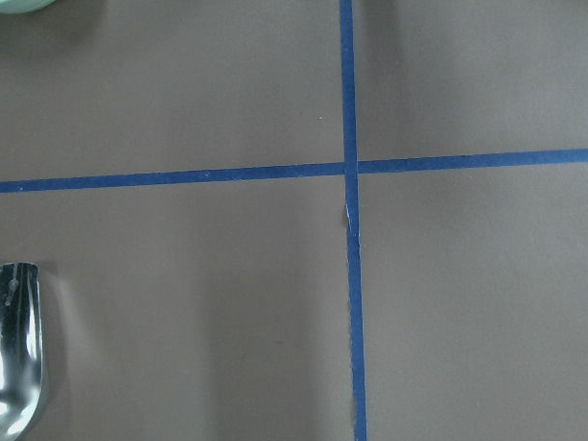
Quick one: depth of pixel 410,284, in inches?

Roughly 13.7 in from the viewpoint.

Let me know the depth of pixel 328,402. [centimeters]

Around 35.5 cm.

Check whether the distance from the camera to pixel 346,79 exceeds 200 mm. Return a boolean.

true

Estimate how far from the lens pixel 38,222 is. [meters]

0.389 m or so.

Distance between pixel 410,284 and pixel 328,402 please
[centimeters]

Looks like 11.5 cm.

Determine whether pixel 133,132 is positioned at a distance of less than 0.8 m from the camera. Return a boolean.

true

